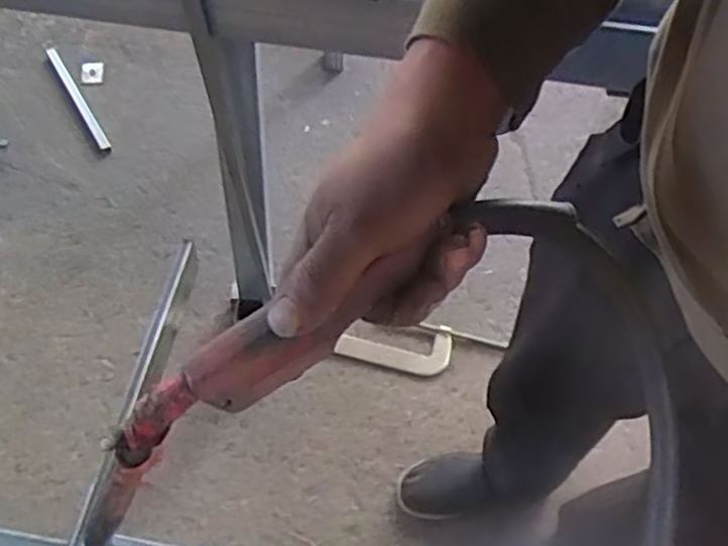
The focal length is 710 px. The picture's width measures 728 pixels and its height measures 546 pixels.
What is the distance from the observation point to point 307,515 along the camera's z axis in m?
1.213

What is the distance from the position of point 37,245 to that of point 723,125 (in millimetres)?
1459

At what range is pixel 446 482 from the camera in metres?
1.190

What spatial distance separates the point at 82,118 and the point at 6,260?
0.413 metres

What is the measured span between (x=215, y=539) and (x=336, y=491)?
21.8cm

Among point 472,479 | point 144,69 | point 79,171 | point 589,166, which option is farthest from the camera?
point 144,69

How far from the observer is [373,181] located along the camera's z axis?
310 mm

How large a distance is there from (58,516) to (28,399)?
23.0 centimetres

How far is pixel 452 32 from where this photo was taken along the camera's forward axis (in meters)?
0.322

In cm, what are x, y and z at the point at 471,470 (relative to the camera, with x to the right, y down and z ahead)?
(18.1, 33.4, 119.5)

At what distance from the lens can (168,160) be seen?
5.425ft

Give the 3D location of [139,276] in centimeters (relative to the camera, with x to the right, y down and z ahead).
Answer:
(-46.7, 0.7, 147.7)

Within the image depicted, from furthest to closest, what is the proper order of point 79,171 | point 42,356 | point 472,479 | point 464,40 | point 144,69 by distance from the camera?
1. point 144,69
2. point 79,171
3. point 42,356
4. point 472,479
5. point 464,40

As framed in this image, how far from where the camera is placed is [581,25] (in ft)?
1.177

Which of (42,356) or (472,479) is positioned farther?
(42,356)

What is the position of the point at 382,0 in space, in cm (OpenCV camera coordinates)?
(1.8, -26.7, 69.4)

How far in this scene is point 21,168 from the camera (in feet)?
5.305

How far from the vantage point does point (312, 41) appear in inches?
29.71

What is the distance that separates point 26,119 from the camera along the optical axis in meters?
1.694

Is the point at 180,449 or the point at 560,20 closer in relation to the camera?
the point at 560,20

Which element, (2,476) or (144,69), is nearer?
(2,476)

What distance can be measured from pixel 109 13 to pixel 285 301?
556 mm

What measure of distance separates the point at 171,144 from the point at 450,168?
1468mm
